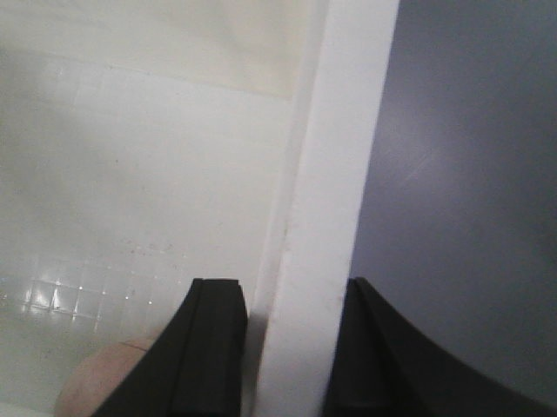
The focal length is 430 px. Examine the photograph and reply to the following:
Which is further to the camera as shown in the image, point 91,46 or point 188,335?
point 91,46

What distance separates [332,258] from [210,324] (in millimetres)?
30

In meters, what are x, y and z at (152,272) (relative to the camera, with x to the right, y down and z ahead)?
(-0.091, 0.057, 0.314)

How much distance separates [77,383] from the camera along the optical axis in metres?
0.264

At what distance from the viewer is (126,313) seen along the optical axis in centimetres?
31.0

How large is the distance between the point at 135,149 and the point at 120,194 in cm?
3.5

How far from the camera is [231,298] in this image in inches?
4.09

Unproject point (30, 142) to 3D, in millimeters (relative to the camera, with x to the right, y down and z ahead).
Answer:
(-188, -40, 330)

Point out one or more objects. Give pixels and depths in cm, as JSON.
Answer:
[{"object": "pinkish round plush toy", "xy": [100, 387], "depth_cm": 25.4}]

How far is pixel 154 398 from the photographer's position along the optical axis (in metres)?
0.071

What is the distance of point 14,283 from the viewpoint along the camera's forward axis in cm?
31.7

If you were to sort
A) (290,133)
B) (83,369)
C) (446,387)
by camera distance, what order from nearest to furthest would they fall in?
(446,387) < (290,133) < (83,369)

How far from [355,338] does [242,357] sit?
2.7 cm

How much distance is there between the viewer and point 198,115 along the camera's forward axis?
1.047ft

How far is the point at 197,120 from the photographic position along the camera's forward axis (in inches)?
12.56

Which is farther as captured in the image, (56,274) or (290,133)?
(56,274)

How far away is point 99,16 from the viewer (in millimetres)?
262
